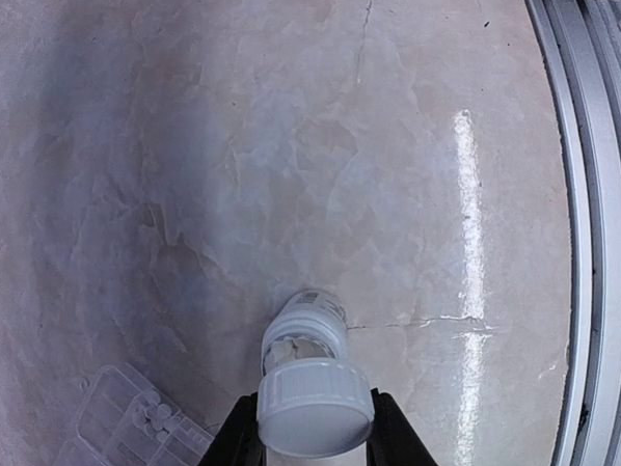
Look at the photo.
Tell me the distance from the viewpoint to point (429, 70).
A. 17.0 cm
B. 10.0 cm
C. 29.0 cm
A
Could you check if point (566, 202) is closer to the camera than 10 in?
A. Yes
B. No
A
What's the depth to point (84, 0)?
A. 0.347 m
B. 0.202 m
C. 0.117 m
B
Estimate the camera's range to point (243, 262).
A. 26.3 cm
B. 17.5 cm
B
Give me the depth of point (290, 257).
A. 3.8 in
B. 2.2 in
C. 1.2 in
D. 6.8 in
D
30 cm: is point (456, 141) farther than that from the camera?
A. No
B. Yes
A
